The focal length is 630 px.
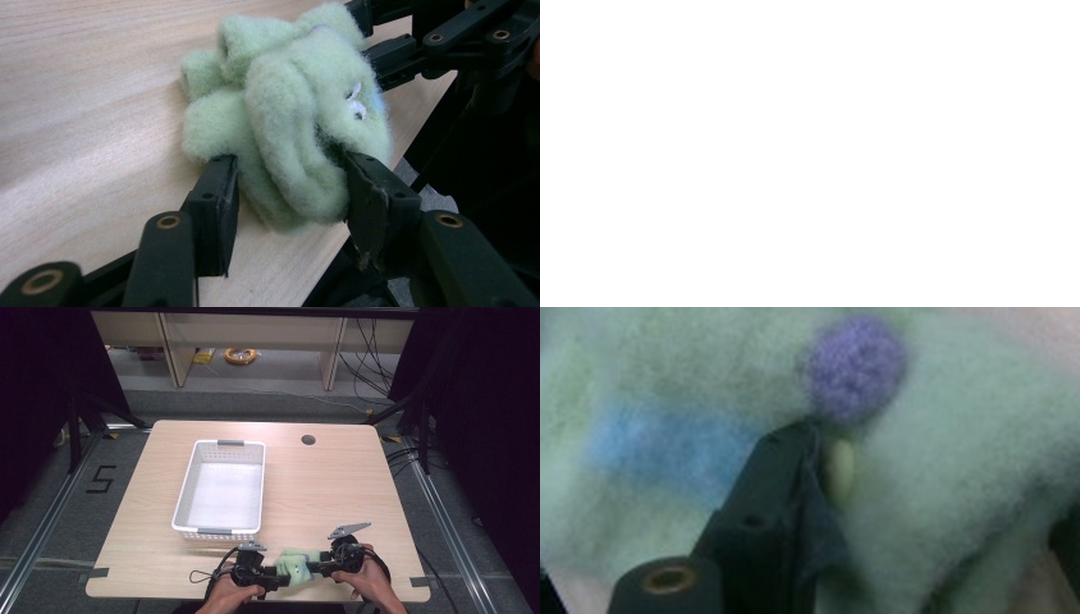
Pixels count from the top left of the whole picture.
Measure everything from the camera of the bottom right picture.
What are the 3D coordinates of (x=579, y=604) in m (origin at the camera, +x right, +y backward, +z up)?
(-0.050, -0.145, -0.031)

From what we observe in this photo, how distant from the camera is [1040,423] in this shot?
8.0cm

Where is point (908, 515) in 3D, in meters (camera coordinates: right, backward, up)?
(0.014, -0.084, -0.007)

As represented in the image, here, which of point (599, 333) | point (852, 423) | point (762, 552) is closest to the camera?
point (762, 552)

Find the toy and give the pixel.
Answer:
(704, 374)

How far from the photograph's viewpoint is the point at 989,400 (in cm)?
8.4

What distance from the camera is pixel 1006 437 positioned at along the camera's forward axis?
81 millimetres

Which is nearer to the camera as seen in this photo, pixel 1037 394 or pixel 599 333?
pixel 1037 394

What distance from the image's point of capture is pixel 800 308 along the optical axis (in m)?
0.097

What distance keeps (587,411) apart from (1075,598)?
93 mm

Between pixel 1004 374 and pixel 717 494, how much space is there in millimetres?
48

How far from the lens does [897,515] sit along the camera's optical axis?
8.6cm

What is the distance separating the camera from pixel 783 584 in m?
0.074

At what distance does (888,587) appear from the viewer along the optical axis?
0.087 metres

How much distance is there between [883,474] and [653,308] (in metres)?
0.054

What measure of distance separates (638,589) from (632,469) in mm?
42

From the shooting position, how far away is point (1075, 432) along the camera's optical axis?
81mm

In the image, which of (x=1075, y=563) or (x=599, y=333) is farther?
(x=599, y=333)
